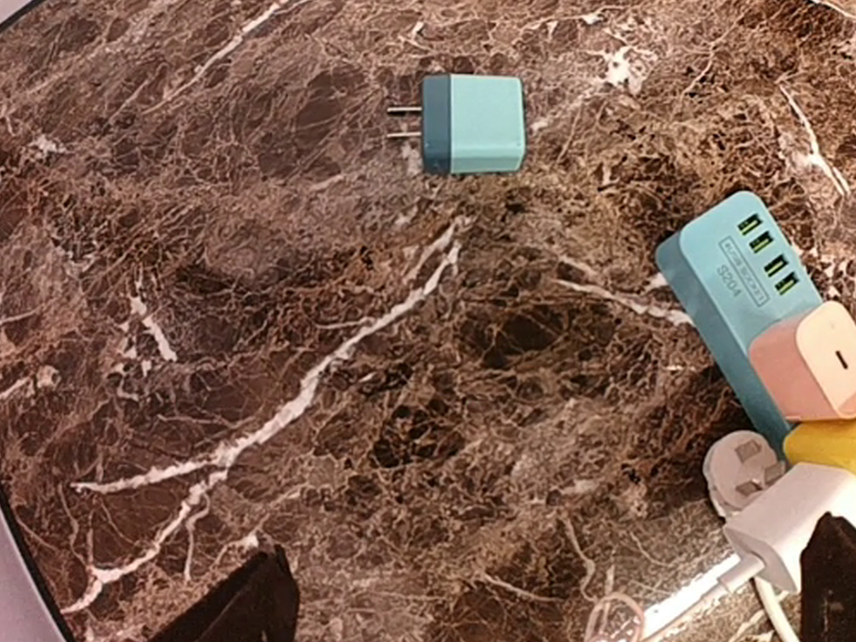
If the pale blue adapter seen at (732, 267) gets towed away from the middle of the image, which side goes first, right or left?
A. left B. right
B.
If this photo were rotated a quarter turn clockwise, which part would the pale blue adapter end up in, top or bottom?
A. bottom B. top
A.
